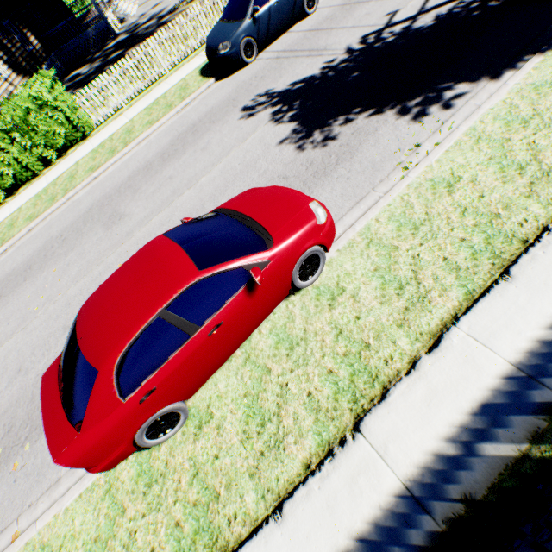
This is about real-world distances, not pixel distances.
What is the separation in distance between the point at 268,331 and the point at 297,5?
463 inches

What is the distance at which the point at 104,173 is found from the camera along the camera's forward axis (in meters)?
9.59

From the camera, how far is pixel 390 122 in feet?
19.2

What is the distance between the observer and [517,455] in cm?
272

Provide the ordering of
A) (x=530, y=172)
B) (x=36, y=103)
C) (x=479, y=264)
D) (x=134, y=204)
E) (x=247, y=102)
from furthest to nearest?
(x=36, y=103)
(x=247, y=102)
(x=134, y=204)
(x=530, y=172)
(x=479, y=264)

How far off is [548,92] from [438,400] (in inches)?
219

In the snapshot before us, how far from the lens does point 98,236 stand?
7637 millimetres

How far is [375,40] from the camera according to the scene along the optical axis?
7727mm

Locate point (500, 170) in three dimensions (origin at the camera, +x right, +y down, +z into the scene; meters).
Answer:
(3.50, -1.65, 4.30)

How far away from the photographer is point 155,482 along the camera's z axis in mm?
3770

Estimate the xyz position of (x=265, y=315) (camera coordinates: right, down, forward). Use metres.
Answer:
(-0.16, 0.58, 4.07)

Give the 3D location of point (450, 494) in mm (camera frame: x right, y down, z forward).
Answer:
(1735, 2172, 2742)

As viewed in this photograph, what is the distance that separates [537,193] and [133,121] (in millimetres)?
12585

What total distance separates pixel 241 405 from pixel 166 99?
11716 mm

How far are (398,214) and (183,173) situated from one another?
5.90 m

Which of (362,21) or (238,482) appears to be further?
(362,21)

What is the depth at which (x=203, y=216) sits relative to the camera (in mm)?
4562

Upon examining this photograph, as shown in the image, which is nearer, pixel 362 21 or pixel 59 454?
pixel 59 454

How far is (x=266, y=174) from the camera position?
6434mm

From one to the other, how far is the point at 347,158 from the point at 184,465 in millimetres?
6087

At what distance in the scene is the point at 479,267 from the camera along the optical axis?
3695mm

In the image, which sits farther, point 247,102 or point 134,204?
point 247,102

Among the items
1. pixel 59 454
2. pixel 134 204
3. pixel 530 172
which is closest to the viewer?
pixel 59 454
